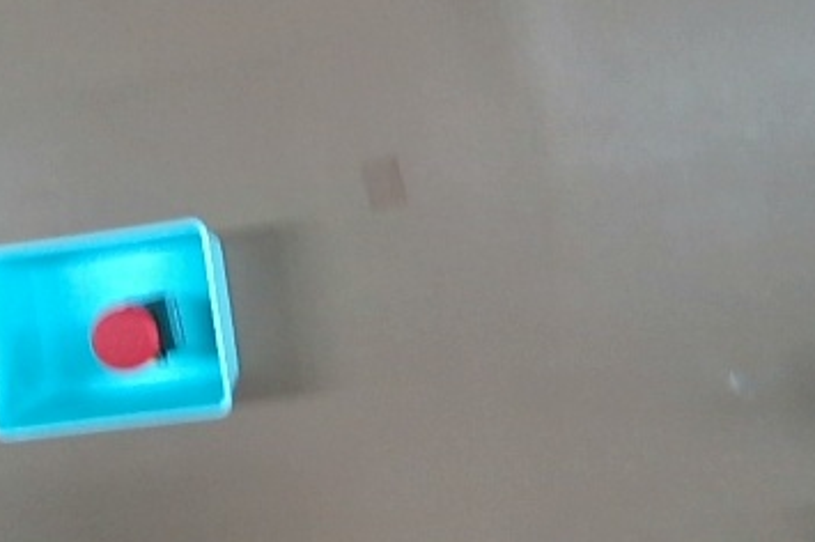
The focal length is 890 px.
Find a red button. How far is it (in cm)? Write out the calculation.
Location: (125, 338)
Opposite edges: (92, 337), (159, 337)
Size in the image = 159 - 92 = 67 px
Physical size: about 3.9 cm
Distance = focal length * physical size / size in the image = 890 * 3.9 / 67 = 51.8 cm
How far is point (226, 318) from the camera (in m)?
0.547
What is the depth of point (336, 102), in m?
0.559
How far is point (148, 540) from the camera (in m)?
0.592
